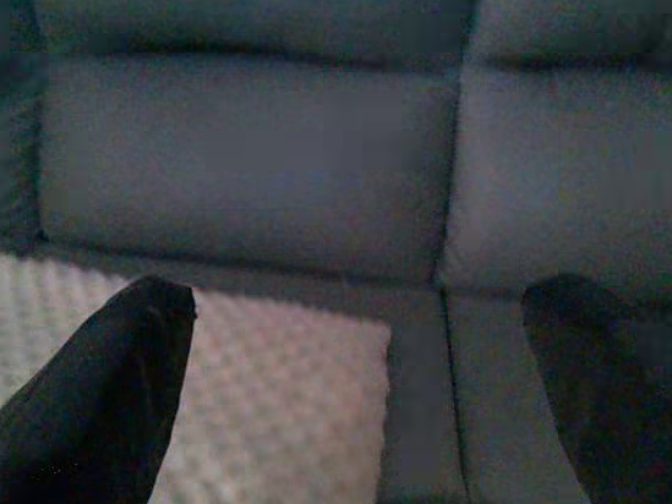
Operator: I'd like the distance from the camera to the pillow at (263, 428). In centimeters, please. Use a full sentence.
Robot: The distance from the camera to the pillow at (263, 428) is 34.9 centimeters.
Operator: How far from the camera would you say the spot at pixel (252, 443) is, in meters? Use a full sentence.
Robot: From the lens, the spot at pixel (252, 443) is about 0.337 meters away.
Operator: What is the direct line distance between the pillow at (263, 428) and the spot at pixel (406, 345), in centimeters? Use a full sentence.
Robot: The pillow at (263, 428) and the spot at pixel (406, 345) sit about 17.0 centimeters from each other.
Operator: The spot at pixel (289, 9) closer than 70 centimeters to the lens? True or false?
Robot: true
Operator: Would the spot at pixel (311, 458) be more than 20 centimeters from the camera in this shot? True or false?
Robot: true
